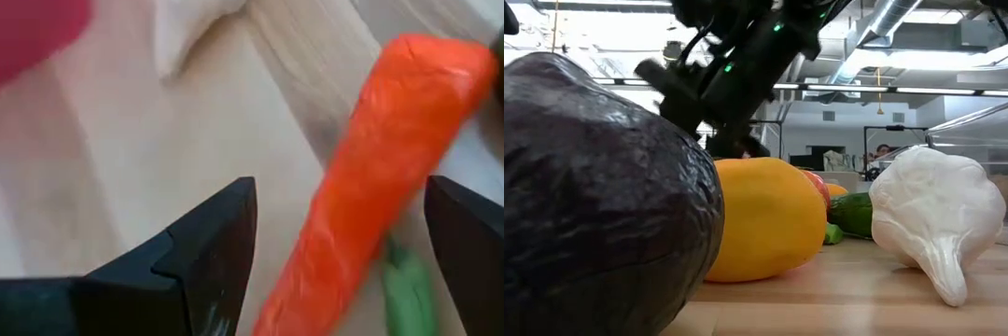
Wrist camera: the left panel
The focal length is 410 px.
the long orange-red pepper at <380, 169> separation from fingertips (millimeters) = 18
